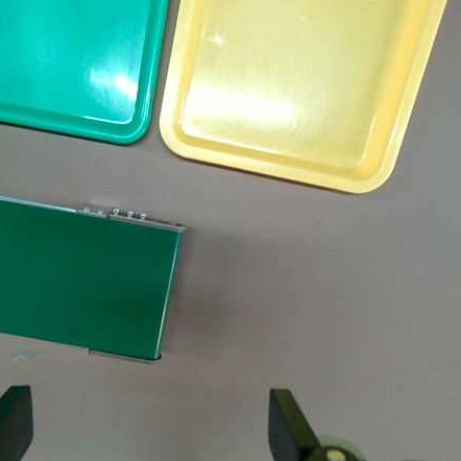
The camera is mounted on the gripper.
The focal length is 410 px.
What's the depth of the yellow tray located at (293, 83) in this frame? -> 450 millimetres
How far sideways must you move the gripper to be aligned with the yellow tray located at (293, 83)? -> right by 140 millimetres
Camera frame question: should the TCP go up or down to point at the yellow tray located at (293, 83)? -> up
